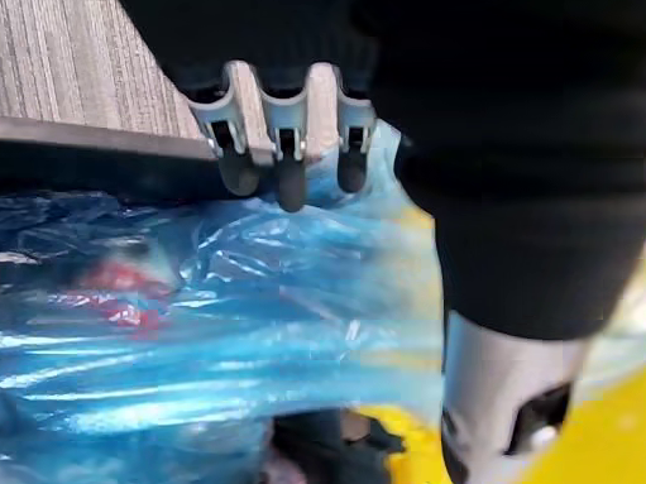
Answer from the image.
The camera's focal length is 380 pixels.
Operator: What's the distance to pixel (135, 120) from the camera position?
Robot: 54.9 cm.
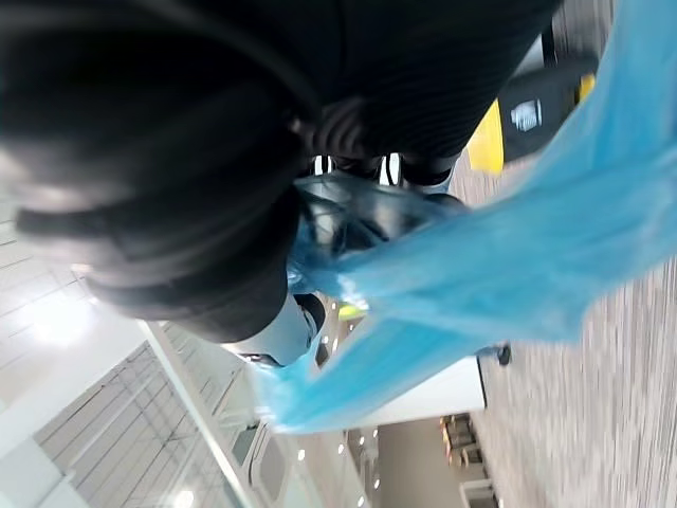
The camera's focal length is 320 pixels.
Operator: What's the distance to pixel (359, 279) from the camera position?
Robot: 7.6 cm.
